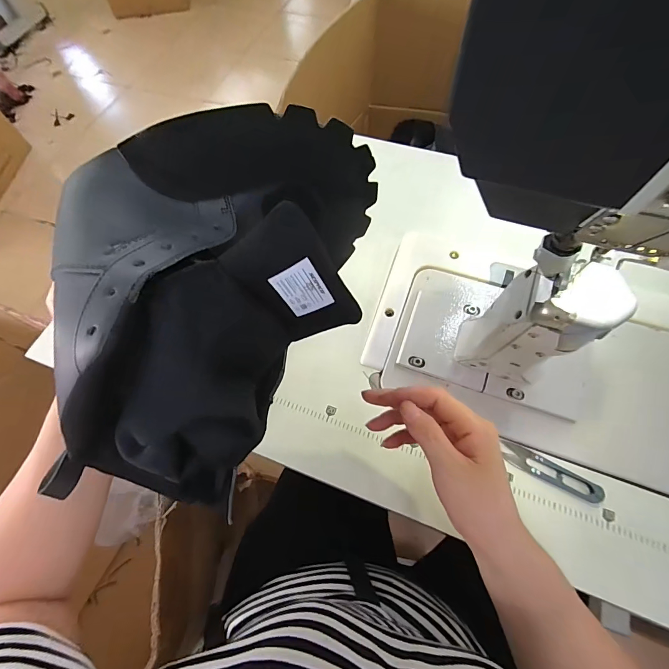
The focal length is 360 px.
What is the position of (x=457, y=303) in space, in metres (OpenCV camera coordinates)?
(0.151, -0.039, 0.446)

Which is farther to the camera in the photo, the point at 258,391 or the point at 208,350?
the point at 258,391

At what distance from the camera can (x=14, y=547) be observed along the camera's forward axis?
296mm

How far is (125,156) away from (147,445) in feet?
0.655

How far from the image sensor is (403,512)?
372mm

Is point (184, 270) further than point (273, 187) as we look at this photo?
No

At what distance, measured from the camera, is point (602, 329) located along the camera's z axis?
256 mm

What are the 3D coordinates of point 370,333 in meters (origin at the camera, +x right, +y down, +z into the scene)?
(0.046, -0.001, 0.458)

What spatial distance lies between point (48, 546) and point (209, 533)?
25.2cm

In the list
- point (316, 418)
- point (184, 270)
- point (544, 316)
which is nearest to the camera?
point (184, 270)

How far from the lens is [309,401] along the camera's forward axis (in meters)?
0.427

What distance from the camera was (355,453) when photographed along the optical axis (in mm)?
403

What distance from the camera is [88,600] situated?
968mm

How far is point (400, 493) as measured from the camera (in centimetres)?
37.9

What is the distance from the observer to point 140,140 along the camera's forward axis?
251 millimetres

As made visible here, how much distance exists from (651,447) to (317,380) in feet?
1.442

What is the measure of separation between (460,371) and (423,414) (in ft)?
0.507

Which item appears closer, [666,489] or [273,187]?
[273,187]

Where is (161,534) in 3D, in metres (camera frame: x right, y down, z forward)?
(-0.210, 0.241, 0.439)

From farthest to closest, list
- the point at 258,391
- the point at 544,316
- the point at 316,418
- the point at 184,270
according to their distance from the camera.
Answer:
the point at 316,418 > the point at 544,316 > the point at 258,391 > the point at 184,270

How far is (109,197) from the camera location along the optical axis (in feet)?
0.831

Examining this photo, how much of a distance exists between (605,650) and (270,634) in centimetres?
25.1

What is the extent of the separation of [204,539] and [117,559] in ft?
2.440
